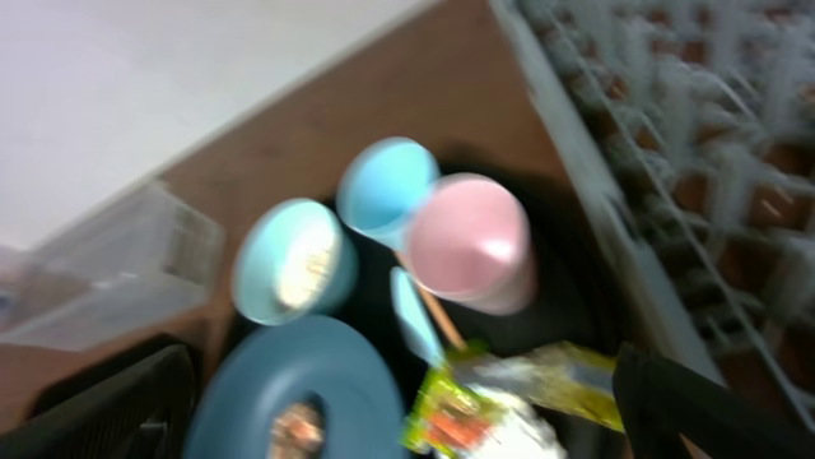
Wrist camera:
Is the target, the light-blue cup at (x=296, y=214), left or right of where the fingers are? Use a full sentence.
In this image, the light-blue cup at (x=296, y=214) sits on the gripper's left.
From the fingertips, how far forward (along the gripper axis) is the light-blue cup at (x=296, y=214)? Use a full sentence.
The axial distance from the jaws to the light-blue cup at (x=296, y=214) is 29.8 centimeters.
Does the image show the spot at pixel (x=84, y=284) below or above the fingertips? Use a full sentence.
The spot at pixel (x=84, y=284) appears above the fingertips in the image.
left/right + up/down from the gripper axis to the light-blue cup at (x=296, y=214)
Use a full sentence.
The in-plane displacement from the gripper axis to the light-blue cup at (x=296, y=214) amounts to 10.7 centimeters to the left and 8.5 centimeters down.
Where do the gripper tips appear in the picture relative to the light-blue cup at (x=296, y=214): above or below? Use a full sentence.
The gripper tips appear below the light-blue cup at (x=296, y=214) in the picture.
